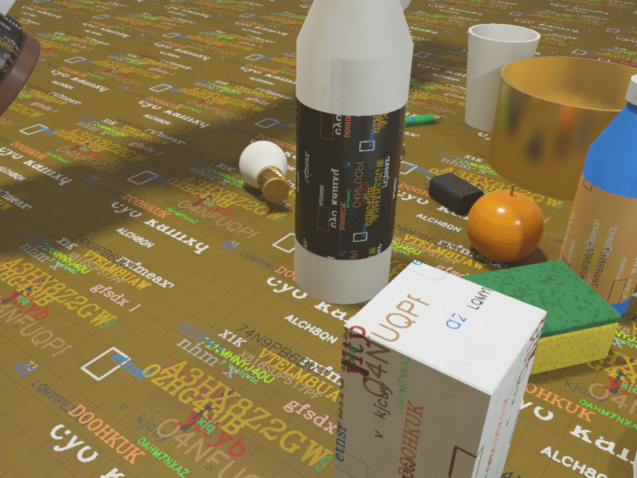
Guess how far the pot at (549,129) is from the lens.
=> Roughly 61.1 cm
What is the depth value of the bulb at (265,170)?
=> Roughly 59.7 cm
Distance of point (377,311) from camera < 50 cm?
=> Yes
distance from camera to the plug at (453,192)?
=> Roughly 60.1 cm
Taking depth into account, what's the distance between the plug at (453,192) and the bulb at (265,170)?
=> Roughly 17.7 cm
Distance of the bottle at (618,199) from the lens?
=> Roughly 42.8 cm
